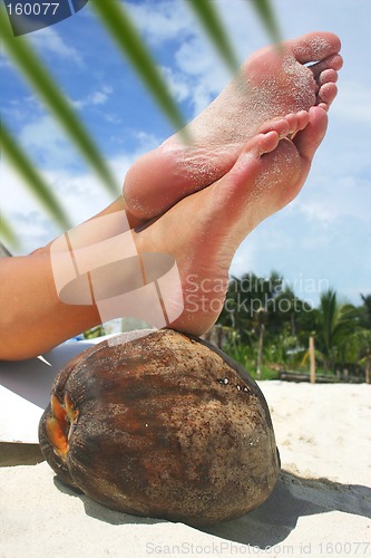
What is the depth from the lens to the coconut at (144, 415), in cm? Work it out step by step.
Edge pixels: (38, 426), (273, 426)
True size across the line of sight ~ 18.3 cm
Apparent size = 273 - 38 = 235 px
Focal length ~ 470 px
Distance = focal length * true size / apparent size = 470 * 18.3 / 235 = 36.6 cm
